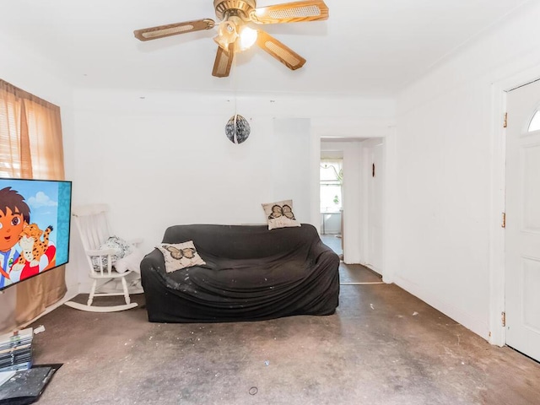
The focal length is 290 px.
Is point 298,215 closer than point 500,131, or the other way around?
point 500,131

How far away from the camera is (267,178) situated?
3789 millimetres

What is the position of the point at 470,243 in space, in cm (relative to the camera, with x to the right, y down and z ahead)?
(176, 36, 252)

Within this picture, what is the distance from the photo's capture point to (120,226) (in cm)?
362

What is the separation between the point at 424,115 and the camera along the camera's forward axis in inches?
124

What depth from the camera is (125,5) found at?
6.25ft

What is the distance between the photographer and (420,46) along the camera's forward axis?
2508mm

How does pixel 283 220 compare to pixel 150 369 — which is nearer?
pixel 150 369

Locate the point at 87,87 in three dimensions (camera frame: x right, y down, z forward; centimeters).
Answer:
(-218, -137, 342)

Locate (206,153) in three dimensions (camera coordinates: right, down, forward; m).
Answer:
(-0.83, -0.64, 3.72)

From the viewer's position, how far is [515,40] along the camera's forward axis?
2080mm

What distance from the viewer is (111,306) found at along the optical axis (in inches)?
119

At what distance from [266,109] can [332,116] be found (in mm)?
880

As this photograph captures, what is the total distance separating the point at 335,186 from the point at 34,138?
667 centimetres

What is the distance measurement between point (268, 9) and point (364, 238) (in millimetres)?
3741

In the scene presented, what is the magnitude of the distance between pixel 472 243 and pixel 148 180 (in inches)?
141

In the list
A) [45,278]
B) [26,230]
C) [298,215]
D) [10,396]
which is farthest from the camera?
[298,215]

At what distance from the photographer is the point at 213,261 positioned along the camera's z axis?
3.17m

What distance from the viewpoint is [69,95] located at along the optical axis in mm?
3387

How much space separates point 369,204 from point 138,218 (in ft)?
10.8

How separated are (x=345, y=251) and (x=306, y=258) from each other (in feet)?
5.64

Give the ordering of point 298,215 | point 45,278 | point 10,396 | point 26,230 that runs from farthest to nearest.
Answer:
point 298,215, point 45,278, point 26,230, point 10,396

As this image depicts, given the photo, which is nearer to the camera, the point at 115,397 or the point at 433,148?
the point at 115,397
